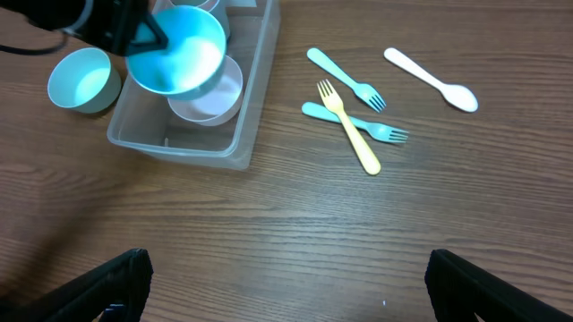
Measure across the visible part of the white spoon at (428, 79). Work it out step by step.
Physical size ≈ 15.2 cm
Edge pixels: (384, 55), (477, 106)
Size in the image = √((477 − 384)² + (106 − 55)²) = 106 px
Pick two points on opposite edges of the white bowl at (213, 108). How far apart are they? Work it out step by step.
Physical size ≈ 11.6 cm
Edge pixels: (186, 119), (242, 76)
Size in the image = √((242 − 186)² + (119 − 76)²) = 71 px
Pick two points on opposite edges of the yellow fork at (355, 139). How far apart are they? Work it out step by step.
Physical size ≈ 16.5 cm
Edge pixels: (320, 82), (377, 173)
Size in the image = √((377 − 320)² + (173 − 82)²) = 107 px
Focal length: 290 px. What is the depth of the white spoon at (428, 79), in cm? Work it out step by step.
Distance from the camera = focal length × physical size / size in the image = 290 × 15.2 / 106 = 41.6 cm
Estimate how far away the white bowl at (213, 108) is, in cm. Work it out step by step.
Distance from the camera = focal length × physical size / size in the image = 290 × 11.6 / 71 = 47.4 cm
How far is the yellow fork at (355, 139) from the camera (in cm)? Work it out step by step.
Distance from the camera = focal length × physical size / size in the image = 290 × 16.5 / 107 = 44.7 cm
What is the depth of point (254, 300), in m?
0.380
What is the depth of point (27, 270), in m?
0.449
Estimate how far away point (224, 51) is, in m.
0.365
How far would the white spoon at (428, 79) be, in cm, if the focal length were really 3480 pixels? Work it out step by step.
Distance from the camera = focal length × physical size / size in the image = 3480 × 15.2 / 106 = 499.0 cm
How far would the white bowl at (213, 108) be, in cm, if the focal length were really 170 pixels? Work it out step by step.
Distance from the camera = focal length × physical size / size in the image = 170 × 11.6 / 71 = 27.8 cm
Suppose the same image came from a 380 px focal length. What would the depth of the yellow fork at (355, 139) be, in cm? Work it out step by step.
Distance from the camera = focal length × physical size / size in the image = 380 × 16.5 / 107 = 58.6 cm
